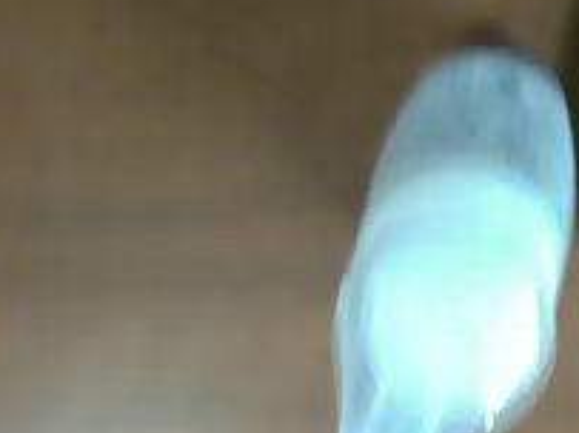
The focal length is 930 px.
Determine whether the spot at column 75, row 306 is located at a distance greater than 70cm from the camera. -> no
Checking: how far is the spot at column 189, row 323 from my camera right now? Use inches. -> 13.3
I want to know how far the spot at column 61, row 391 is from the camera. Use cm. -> 35.4
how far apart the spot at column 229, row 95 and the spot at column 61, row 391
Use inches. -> 5.1
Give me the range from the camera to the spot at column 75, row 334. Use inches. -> 13.7
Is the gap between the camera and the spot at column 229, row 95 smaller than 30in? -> yes
